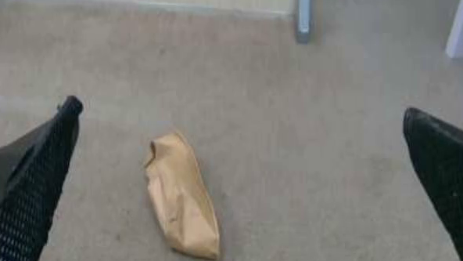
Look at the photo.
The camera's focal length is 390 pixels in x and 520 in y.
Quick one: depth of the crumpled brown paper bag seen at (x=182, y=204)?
It's roughly 559 millimetres from the lens.
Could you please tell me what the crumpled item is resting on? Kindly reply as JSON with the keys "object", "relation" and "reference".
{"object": "brown paper bag", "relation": "on", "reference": "floor"}
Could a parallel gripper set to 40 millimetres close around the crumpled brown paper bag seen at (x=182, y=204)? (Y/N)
N
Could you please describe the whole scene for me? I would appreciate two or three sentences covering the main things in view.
A crumpled brown paper bag lies on a plain greyish-beige floor. Two dark gripper fingers reach in from the left and right edges. A grey upright leg or post and part of something white can be seen near the top.
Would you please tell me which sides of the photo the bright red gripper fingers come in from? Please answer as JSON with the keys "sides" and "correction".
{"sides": ["left", "right"], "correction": "The gripper fingers are black, not bright red."}
